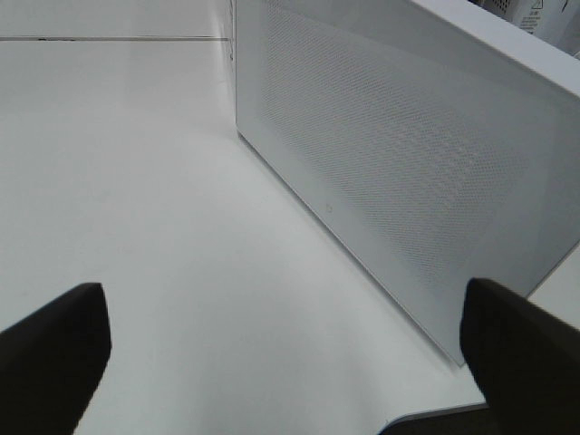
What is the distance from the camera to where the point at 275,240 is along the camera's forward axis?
0.426m

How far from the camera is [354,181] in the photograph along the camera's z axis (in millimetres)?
363

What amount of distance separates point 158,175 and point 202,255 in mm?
113

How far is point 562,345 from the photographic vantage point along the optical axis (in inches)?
3.33

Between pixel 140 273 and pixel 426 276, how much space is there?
241mm

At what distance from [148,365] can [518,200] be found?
282mm

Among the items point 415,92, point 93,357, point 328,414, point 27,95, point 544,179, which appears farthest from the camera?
point 27,95

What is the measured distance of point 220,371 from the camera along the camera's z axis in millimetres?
345

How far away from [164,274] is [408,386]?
0.727 ft

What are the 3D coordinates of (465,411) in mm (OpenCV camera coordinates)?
(132, 159, 336)

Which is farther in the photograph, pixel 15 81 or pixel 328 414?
pixel 15 81

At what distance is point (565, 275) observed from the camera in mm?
422

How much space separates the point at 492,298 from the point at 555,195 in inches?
5.83

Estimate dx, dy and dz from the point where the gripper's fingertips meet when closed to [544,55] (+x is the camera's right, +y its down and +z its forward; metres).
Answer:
(0.123, -0.100, 0.096)

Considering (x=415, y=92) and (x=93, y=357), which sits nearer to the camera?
(x=93, y=357)

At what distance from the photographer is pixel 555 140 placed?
8.43 inches

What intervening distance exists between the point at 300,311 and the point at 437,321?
0.110m

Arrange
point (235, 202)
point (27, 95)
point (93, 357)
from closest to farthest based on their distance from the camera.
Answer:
point (93, 357)
point (235, 202)
point (27, 95)

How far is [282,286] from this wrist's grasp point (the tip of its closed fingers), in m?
0.278

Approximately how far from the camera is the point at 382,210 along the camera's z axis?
1.140ft

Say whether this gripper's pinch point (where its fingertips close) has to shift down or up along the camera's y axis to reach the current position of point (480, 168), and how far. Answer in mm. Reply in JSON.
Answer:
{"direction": "up", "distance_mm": 49}

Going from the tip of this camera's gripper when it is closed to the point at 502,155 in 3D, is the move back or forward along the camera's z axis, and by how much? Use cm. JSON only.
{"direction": "forward", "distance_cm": 12.0}

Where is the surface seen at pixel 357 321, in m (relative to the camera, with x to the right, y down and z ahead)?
(0.058, 0.104, 0.378)

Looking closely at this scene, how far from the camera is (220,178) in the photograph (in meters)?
0.474

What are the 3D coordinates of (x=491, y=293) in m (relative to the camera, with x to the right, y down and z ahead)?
(0.049, 0.023, 0.108)

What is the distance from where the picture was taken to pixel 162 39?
0.636 m
